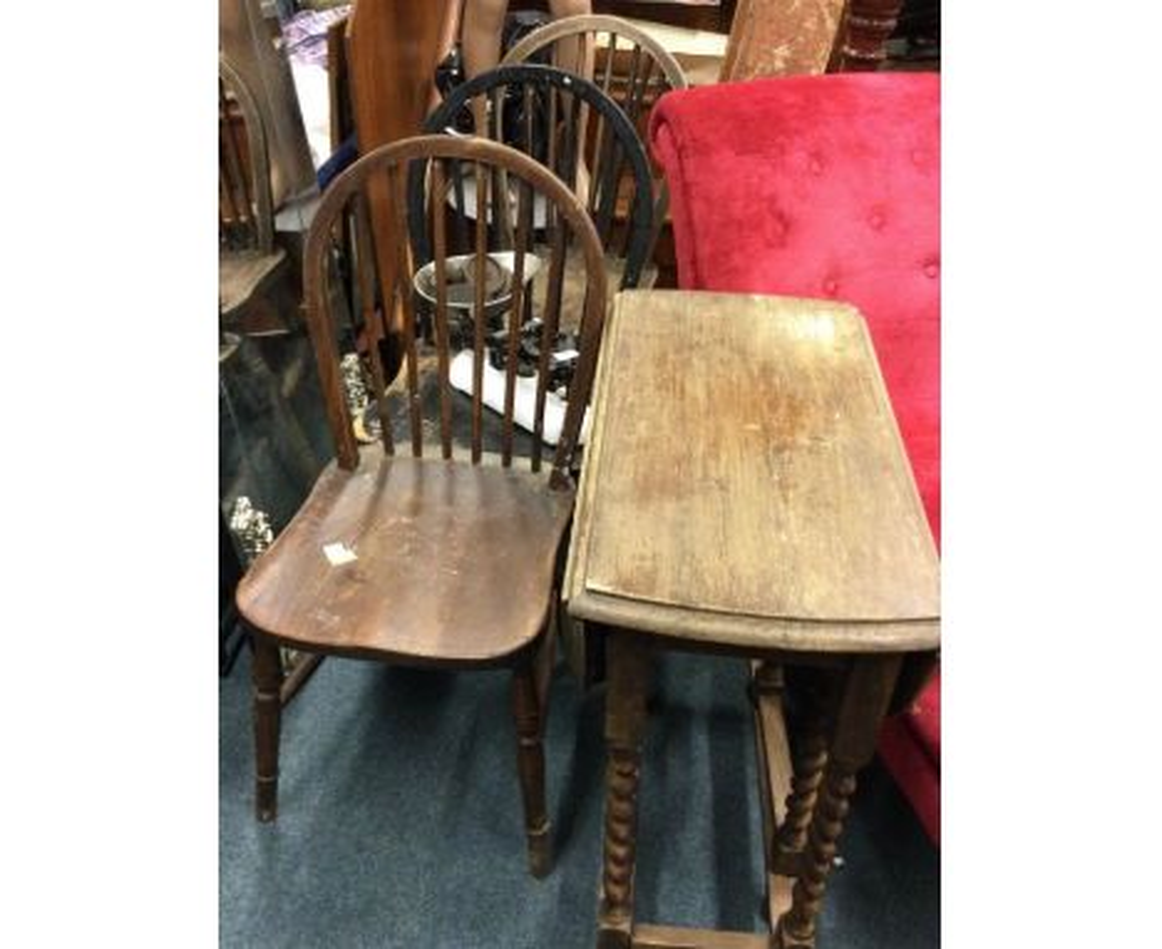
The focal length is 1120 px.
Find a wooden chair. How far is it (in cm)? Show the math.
Pixel: (413, 505)
Edge pixels: (269, 818), (472, 137)
Apparent span = √((472 − 269)² + (818 − 137)²) = 711 px
Real span ≈ 87.4 cm
Distance = focal length × real span ÷ apparent span = 1120 × 87.4 ÷ 711 = 137.7 cm
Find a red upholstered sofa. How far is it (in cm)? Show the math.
Pixel: (830, 237)
Edge pixels: (778, 80), (934, 840)
Apparent span = √((934 − 778)² + (840 − 80)²) = 776 px
Real span ≈ 112.5 cm
Distance = focal length × real span ÷ apparent span = 1120 × 112.5 ÷ 776 = 162.4 cm
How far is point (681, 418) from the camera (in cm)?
117.7
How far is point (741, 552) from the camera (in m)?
1.031
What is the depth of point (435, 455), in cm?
156.7
